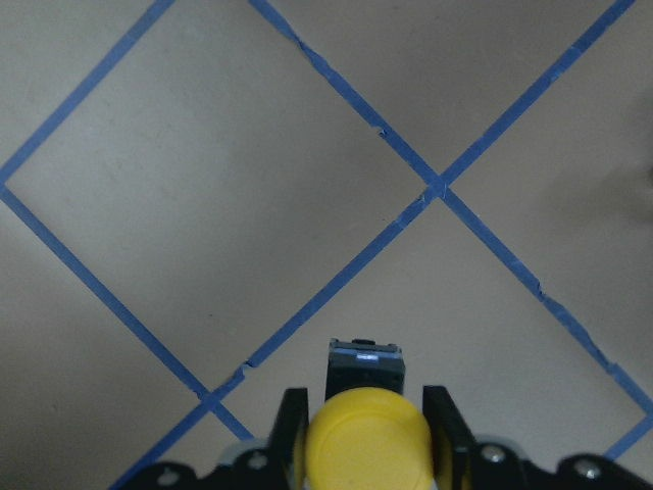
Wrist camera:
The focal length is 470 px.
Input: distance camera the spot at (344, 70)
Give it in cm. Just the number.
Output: 34.6
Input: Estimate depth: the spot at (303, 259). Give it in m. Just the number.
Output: 0.359
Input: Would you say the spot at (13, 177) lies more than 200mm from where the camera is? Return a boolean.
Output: True
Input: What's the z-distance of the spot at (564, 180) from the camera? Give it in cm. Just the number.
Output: 34.4
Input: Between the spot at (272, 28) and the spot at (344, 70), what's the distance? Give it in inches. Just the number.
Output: 2.4
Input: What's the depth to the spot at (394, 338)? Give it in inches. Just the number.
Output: 14.2
